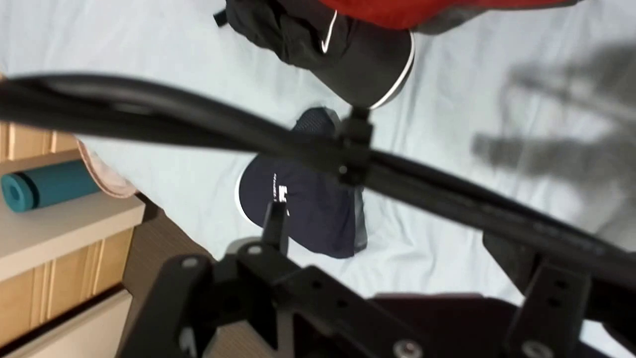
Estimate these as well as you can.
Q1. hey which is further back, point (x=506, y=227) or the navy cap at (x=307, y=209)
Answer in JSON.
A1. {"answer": "navy cap at (x=307, y=209)"}

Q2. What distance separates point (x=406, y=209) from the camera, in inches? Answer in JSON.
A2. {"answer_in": 18.7}

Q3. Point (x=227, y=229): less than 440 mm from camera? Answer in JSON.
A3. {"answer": false}

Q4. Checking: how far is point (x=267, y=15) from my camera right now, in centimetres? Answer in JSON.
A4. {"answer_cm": 46.6}

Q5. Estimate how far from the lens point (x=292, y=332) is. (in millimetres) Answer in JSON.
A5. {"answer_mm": 98}

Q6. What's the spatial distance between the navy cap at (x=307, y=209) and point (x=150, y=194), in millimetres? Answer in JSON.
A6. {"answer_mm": 398}

